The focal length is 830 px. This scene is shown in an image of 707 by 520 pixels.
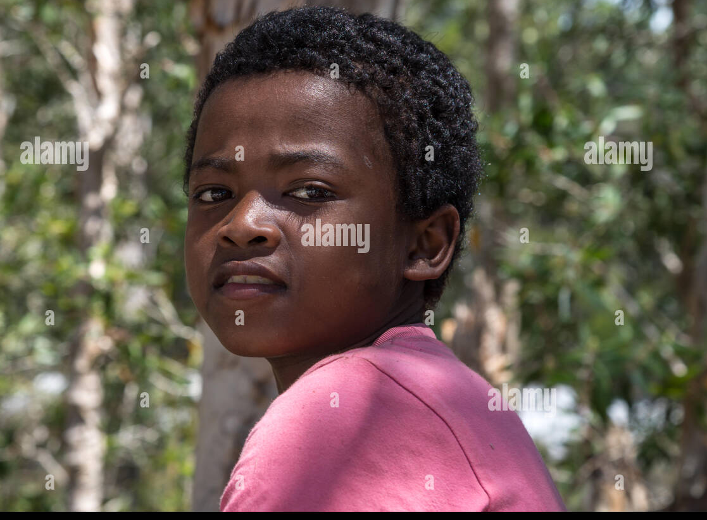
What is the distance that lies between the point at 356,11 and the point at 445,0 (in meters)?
5.15

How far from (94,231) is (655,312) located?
5.00 m

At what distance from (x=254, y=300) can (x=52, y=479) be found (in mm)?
3478

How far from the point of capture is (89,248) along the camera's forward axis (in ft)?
18.0

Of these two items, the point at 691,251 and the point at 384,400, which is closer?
the point at 384,400

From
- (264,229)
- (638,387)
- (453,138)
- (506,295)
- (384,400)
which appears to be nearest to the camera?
(384,400)

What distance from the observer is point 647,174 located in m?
5.95

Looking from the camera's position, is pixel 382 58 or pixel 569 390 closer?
pixel 382 58

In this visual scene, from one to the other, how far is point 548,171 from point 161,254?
336cm

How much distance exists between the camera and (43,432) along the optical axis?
945cm

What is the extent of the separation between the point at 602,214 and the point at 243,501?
4.24 meters

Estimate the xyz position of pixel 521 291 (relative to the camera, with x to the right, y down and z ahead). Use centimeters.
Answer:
(100, 19, 495)

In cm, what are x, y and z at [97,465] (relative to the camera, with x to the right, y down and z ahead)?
(-175, 141, 563)

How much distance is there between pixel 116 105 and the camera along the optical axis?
5555 mm

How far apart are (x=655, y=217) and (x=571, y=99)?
108 cm

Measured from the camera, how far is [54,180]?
286 inches

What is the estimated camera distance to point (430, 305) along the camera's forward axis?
5.95 ft

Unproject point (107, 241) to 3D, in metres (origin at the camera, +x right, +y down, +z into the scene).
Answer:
(-1.71, -0.13, 5.74)

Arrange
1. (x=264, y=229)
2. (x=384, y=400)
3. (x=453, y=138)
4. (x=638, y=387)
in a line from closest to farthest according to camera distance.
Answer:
1. (x=384, y=400)
2. (x=264, y=229)
3. (x=453, y=138)
4. (x=638, y=387)

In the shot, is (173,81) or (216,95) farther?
(173,81)

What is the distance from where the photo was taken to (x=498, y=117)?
201 inches

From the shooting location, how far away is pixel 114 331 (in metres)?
5.46

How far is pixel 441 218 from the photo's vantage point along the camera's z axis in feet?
5.35
